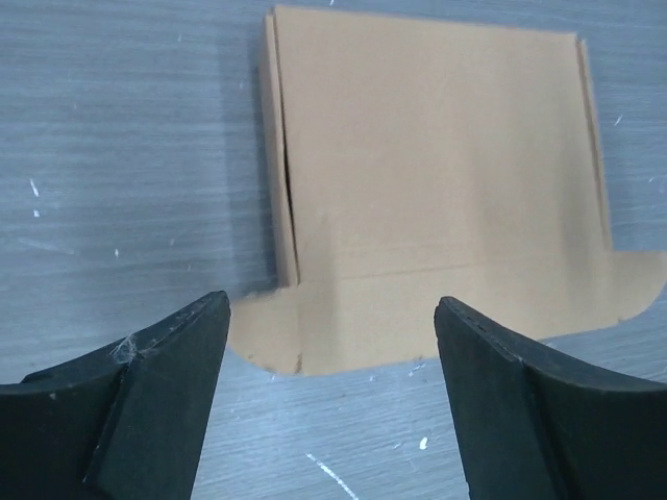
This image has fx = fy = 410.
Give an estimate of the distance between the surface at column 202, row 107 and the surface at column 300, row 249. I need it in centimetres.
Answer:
~14.2cm
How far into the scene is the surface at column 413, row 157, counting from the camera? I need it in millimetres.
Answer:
~277mm
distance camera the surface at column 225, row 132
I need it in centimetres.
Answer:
~30.7cm
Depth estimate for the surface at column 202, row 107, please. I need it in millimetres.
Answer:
~304mm
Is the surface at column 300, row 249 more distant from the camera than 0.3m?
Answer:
no
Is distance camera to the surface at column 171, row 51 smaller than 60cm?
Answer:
yes
